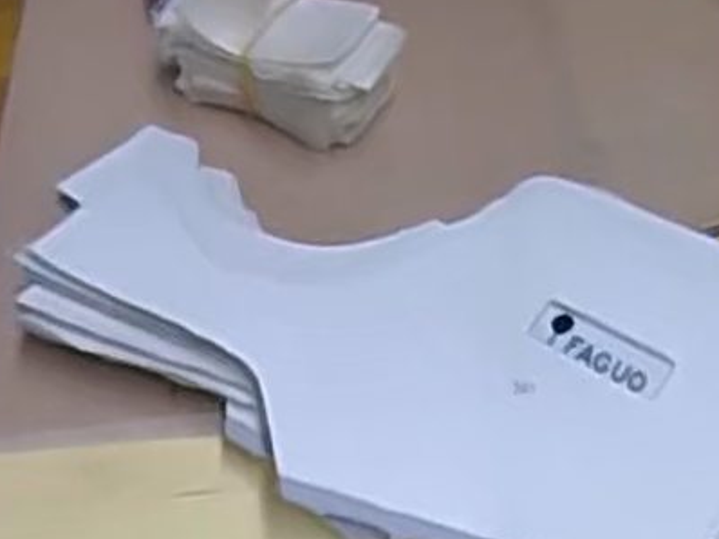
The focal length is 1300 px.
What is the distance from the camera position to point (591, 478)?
0.964ft

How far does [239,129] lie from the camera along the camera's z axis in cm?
41.1

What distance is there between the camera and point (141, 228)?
359 mm

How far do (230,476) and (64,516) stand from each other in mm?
40

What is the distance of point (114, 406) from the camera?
345 mm

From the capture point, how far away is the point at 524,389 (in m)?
0.307

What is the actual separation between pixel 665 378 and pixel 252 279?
4.30 inches

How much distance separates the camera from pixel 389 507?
0.299m

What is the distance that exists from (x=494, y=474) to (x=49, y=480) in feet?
0.372

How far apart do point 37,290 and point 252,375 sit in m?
0.065

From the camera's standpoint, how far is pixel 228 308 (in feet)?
1.093

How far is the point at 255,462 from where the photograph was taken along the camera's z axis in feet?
1.085

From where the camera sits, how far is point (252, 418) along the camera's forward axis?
0.324m

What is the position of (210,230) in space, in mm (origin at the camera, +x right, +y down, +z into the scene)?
(-39, -10, 357)

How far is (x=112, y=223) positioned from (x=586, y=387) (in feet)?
0.462

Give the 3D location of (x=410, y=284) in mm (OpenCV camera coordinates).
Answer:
(13, 4, 331)

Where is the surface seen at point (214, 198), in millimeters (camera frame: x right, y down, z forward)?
(-39, -20, 366)
